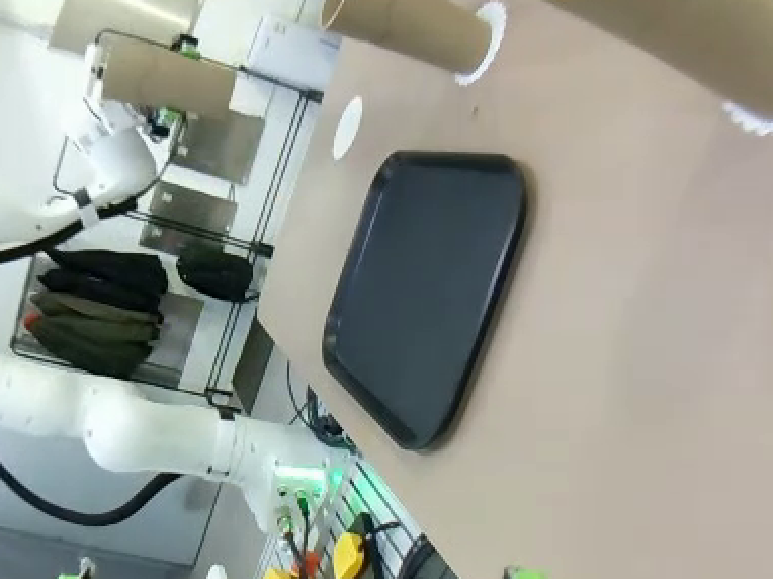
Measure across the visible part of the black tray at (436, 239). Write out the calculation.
Real size ≈ 26.3 cm
Edges: (377, 419), (466, 154)
Apparent size = √((466 - 377)² + (419 - 154)²) = 280 px
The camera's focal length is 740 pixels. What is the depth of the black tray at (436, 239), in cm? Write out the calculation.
Depth = focal length · real size / apparent size = 740 · 26.3 / 280 = 69.5 cm
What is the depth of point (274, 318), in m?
1.155
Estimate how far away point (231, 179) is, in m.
4.228
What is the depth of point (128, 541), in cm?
464.5
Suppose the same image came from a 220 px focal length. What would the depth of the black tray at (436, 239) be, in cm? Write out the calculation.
Depth = focal length · real size / apparent size = 220 · 26.3 / 280 = 20.7 cm
